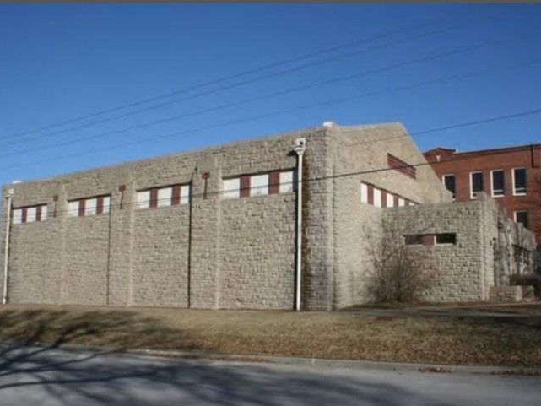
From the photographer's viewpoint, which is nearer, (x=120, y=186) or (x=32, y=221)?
(x=120, y=186)

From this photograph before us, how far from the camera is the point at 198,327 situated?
21295 mm

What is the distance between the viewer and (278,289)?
27284mm

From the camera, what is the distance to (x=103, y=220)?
3662cm

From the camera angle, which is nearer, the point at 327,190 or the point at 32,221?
the point at 327,190

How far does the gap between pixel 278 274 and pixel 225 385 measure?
16.0m

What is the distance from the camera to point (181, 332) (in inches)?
808

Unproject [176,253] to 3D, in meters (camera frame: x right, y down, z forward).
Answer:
(-4.73, 2.56, 31.81)

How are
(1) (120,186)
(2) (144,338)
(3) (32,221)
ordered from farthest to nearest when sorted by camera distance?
(3) (32,221) → (1) (120,186) → (2) (144,338)

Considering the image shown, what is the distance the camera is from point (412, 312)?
21.6 meters

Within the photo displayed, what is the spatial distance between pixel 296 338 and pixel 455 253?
1352 centimetres

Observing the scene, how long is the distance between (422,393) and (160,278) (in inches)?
941

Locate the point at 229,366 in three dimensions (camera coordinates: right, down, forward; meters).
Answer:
(-0.93, 3.75, 14.37)

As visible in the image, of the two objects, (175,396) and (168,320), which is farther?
(168,320)

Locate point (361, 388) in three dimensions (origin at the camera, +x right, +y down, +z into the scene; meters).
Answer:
(1.56, 3.18, 10.68)

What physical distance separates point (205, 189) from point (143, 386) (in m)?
19.7

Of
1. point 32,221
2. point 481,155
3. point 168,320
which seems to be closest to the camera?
point 168,320

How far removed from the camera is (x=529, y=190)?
50.4 m

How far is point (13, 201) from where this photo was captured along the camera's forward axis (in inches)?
1711

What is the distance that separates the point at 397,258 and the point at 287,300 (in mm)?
5847

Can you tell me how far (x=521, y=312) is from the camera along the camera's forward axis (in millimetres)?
19622

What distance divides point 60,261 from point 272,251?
1709 cm

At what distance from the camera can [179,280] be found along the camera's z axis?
103 feet
